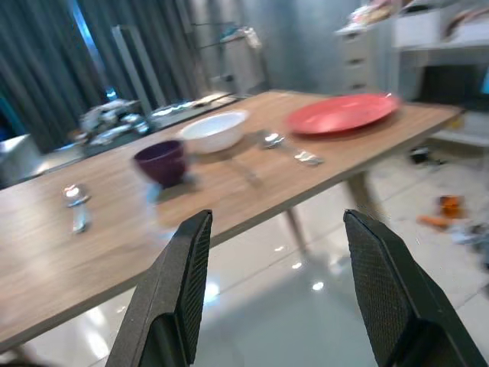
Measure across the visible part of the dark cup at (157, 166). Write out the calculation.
Physical size ≈ 7.3 cm
Edge pixels: (143, 172), (185, 157)
Size in pixels = √((185 − 143)² + (172 − 157)²) = 45 px
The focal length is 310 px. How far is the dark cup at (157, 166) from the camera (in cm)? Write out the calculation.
Depth = focal length × physical size / size in pixels = 310 × 7.3 / 45 = 50.3 cm
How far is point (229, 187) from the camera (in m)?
0.46
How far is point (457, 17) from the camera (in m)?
1.36
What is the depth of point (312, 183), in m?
0.41
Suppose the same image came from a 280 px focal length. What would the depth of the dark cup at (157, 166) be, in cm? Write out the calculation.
Depth = focal length × physical size / size in pixels = 280 × 7.3 / 45 = 45.4 cm
